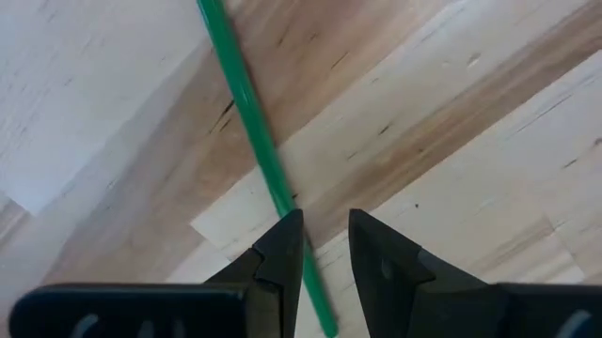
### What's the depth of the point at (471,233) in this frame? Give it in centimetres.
12.5 centimetres

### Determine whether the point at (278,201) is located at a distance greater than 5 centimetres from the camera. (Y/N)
Y

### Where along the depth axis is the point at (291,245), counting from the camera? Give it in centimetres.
7.7 centimetres

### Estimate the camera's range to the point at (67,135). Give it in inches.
4.5 inches

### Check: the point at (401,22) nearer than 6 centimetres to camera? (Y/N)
N

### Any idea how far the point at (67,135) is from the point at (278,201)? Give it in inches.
3.3 inches

